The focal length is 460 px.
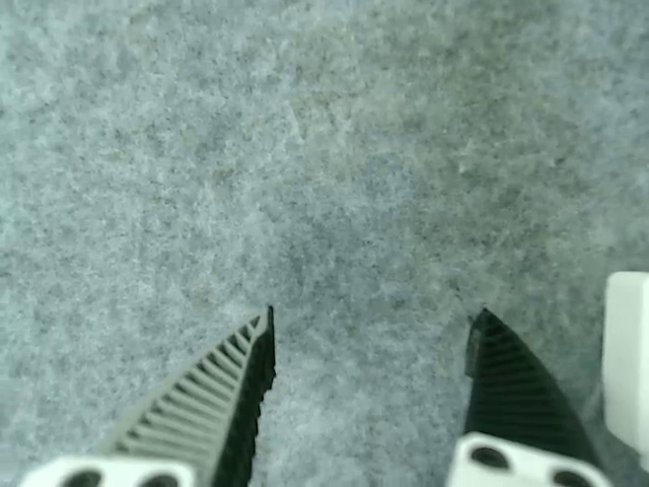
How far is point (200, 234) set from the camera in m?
0.142

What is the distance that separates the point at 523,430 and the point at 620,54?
0.115 m

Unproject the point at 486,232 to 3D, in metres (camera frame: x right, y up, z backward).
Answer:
(0.050, 0.003, -0.140)

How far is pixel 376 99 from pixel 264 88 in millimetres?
34

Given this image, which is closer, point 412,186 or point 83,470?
point 83,470

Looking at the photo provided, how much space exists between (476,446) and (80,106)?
140 mm

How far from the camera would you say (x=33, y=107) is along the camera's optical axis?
0.140m

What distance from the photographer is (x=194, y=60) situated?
13.8cm

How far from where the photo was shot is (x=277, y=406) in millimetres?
144

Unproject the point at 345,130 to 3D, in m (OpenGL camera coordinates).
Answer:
(0.007, 0.034, -0.139)

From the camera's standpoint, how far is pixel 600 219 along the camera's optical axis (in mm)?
139

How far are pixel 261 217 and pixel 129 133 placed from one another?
0.155 feet

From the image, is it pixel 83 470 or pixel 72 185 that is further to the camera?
pixel 72 185

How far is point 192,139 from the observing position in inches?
5.50

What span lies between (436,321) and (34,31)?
15.1 centimetres

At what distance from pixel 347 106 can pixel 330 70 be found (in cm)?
1.2

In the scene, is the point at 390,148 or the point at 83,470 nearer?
the point at 83,470

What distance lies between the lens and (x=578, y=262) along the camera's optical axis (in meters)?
0.140

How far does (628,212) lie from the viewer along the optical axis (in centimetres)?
13.9

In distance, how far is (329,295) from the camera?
0.466 feet

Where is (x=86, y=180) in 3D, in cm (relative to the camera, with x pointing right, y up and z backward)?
(-7.2, 1.9, -14.1)
